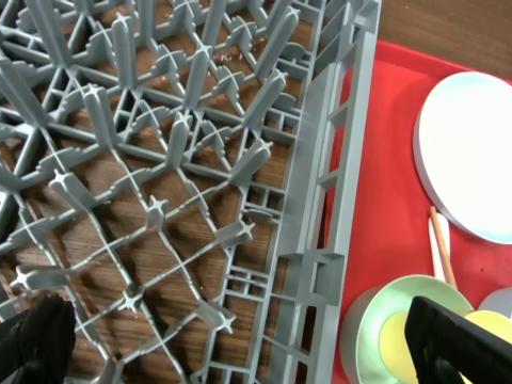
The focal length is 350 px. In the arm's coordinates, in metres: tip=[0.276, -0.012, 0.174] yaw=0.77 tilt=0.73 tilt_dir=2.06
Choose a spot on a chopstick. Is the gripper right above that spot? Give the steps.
Chopstick: pixel (447, 268)
Spot straight below the gripper: (182, 290)
Error right in the image ~ 0.246 m
Error up in the image ~ 0.018 m
Image right, in the arm's axes = (cos(yaw), sin(yaw)) = (cos(0.77), sin(0.77)) = (0.718, 0.696)
Image up, in the arm's axes = (-sin(yaw), cos(yaw)) = (-0.696, 0.718)
Move = error right * image right + error up * image up = 0.246 * (0.718, 0.696) + 0.018 * (-0.696, 0.718) = (0.164, 0.184) m
Target = tip + move = (0.276, -0.012) + (0.164, 0.184) = (0.440, 0.172) m
Length of the move = sqrt(0.164**2 + 0.184**2) = 0.246 m
Lined up (within 0.02 m)? 0.246 >= 0.02, so no
